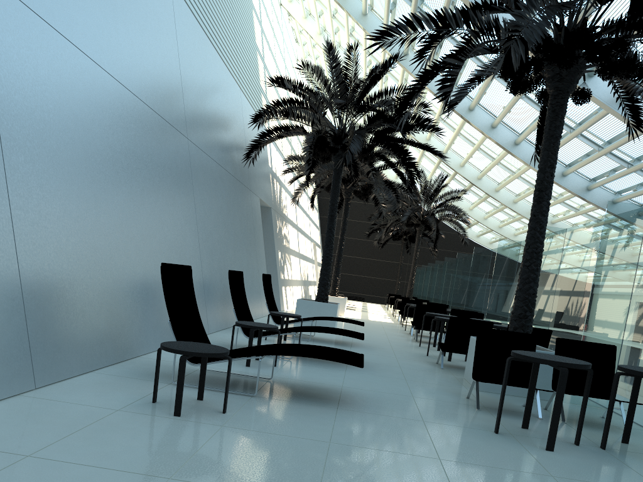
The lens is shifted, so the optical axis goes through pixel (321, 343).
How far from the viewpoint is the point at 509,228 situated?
30.4 metres

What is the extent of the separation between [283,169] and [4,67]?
1713 cm

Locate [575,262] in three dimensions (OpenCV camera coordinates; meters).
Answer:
(4.21, -1.33, 9.07)

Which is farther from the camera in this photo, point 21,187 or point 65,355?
point 65,355

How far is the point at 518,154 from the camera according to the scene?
1845 centimetres

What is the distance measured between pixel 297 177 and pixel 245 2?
18.3 feet

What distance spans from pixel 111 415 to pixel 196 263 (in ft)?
17.5

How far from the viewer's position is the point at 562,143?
16.2 metres

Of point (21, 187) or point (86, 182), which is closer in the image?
point (21, 187)

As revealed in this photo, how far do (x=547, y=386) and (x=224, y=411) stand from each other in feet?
15.3

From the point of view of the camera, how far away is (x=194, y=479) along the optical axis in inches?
121

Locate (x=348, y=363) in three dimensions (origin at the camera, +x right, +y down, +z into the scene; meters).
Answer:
(0.25, 0.19, 5.13)

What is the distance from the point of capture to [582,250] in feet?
29.0

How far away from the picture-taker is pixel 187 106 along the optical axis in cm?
924

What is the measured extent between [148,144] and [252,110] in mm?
8890

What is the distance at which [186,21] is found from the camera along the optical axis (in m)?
9.60

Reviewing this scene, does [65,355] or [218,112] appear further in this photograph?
[218,112]

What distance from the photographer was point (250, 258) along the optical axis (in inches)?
531

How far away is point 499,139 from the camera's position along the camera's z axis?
60.5 feet

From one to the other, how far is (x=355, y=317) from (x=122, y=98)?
43.8 feet

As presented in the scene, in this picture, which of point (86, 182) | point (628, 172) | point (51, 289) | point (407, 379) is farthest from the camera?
point (628, 172)

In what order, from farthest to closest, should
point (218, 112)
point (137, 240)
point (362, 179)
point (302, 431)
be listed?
point (362, 179), point (218, 112), point (137, 240), point (302, 431)

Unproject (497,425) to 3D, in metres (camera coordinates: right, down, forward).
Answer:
(1.62, 0.77, 5.05)
